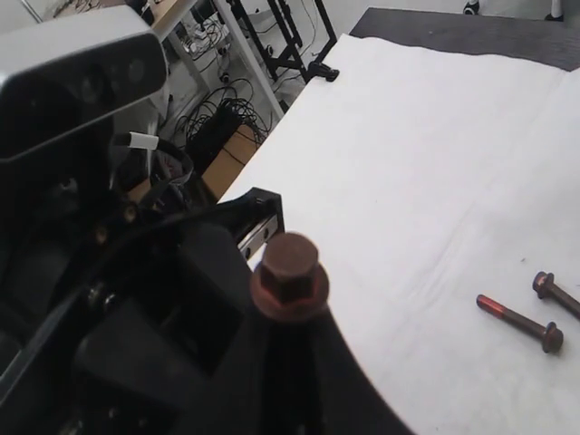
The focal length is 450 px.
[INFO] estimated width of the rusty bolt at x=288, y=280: 1.6 centimetres
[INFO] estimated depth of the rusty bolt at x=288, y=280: 8.6 centimetres
